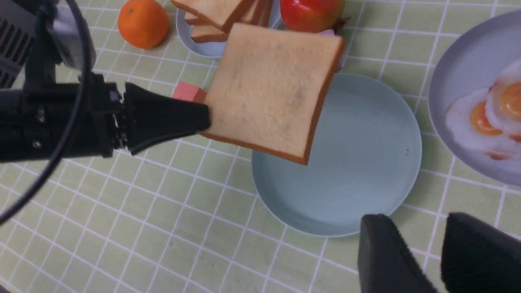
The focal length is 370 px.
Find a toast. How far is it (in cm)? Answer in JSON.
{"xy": [270, 84], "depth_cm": 33.7}
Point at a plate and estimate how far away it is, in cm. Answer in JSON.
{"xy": [355, 180], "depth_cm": 40.0}
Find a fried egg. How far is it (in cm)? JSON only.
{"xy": [478, 136], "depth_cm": 36.0}
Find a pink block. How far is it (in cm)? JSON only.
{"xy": [189, 92], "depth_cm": 49.7}
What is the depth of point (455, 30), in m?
0.412
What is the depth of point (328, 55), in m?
0.325
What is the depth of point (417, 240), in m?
0.359
